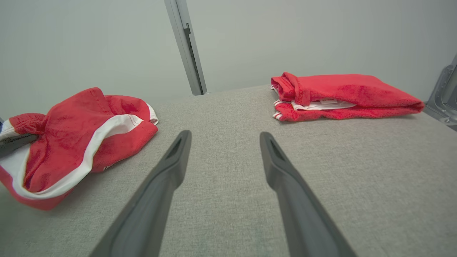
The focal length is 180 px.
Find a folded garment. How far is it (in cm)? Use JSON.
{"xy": [339, 94], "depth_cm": 25.5}
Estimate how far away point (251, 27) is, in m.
0.60
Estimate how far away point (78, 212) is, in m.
0.19
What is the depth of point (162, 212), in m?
0.07
